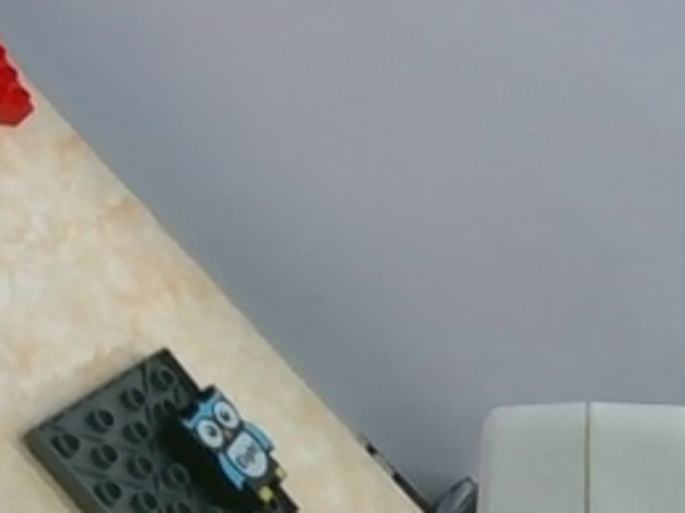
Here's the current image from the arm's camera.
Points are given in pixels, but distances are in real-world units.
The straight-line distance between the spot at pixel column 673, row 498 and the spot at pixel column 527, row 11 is seventy centimetres.
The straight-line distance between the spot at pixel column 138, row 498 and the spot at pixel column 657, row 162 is forty centimetres.
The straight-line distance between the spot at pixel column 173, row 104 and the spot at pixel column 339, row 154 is twelve centimetres.
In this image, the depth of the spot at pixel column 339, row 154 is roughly eighty-three centimetres.
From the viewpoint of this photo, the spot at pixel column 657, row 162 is seventy-seven centimetres away.
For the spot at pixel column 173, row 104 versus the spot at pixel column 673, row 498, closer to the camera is the spot at pixel column 673, row 498.
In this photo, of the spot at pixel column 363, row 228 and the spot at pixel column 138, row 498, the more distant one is the spot at pixel column 363, row 228.
